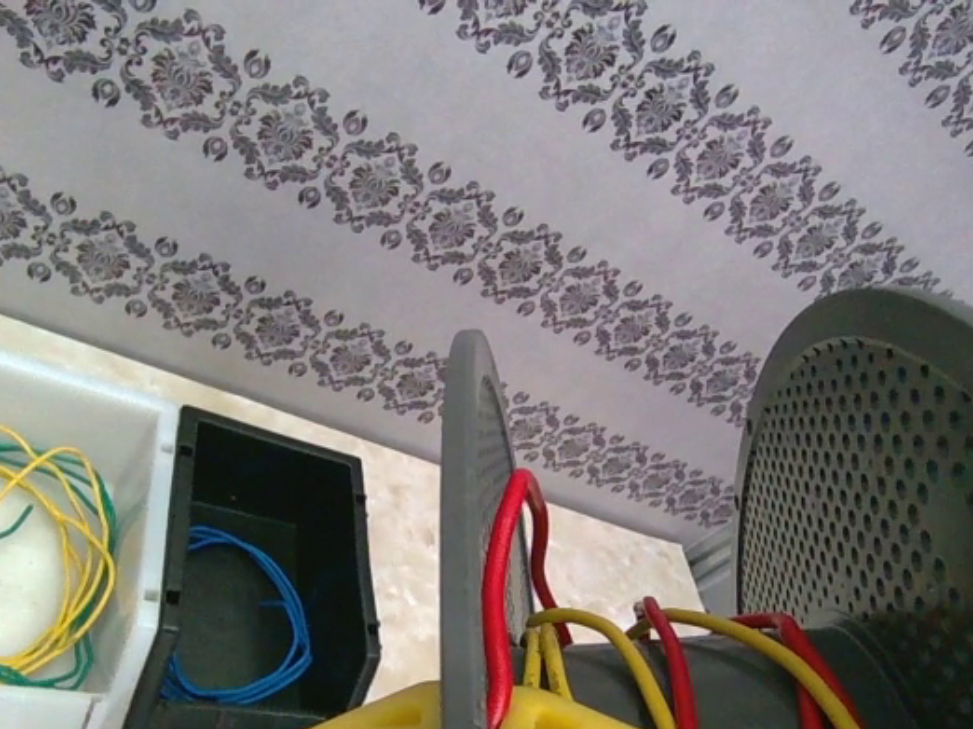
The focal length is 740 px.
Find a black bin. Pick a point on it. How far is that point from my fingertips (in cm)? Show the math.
Where the fingertips would meet: at (474, 721), depth ~ 9.4 cm
Black bin: at (287, 495), depth ~ 49.1 cm
Forward = object depth - fingertip depth = 49.1 - 9.4 = 39.7 cm
Right of the fingertips ~ -12.1 cm
Down from the fingertips ~ -0.7 cm
Total distance = sqrt(forward**2 + right**2 + down**2) = sqrt(39.7**2 + (-12.1)**2 + (-0.7)**2) = 41.5 cm
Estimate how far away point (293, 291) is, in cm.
50.4
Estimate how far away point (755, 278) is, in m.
0.559
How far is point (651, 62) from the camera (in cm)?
41.8
